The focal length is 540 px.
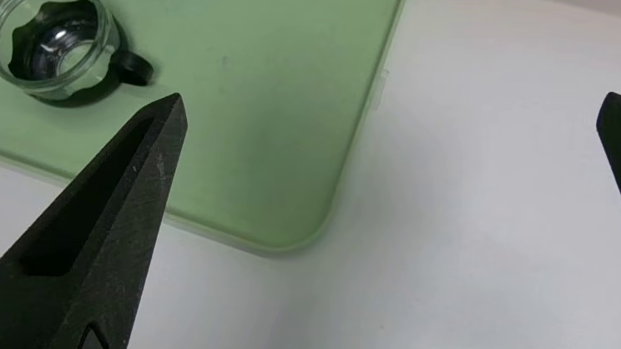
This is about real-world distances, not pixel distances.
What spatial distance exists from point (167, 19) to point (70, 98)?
8.8 cm

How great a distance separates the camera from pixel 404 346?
1.022ft

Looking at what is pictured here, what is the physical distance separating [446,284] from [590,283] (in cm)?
8.3

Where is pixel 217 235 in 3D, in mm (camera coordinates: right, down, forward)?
(-56, 37, 340)

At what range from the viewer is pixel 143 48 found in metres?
0.384

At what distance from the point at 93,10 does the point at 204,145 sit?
4.62 inches

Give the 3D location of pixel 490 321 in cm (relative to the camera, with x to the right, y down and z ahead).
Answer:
(10.3, 8.3, 30.9)

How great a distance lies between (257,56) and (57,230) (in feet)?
0.989

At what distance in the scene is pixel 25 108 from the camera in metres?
0.382

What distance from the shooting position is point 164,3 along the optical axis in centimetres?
39.3

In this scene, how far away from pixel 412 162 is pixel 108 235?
10.83 inches

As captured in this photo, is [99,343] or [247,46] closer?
[99,343]

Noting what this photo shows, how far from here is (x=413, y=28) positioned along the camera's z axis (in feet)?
1.203

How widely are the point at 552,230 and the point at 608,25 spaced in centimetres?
15.1

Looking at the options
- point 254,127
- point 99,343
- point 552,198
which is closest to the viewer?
point 99,343

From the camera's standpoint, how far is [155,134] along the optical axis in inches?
4.13

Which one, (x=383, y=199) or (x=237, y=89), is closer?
(x=383, y=199)

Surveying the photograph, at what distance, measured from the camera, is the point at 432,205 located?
1.087 ft

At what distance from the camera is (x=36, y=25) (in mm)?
363

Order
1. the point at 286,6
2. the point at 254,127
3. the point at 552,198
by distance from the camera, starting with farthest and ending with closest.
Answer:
the point at 286,6, the point at 254,127, the point at 552,198

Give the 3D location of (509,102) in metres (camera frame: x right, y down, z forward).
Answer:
(0.130, -0.047, 0.344)

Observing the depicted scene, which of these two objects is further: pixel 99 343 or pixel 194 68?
pixel 194 68

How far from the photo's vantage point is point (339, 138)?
349 millimetres
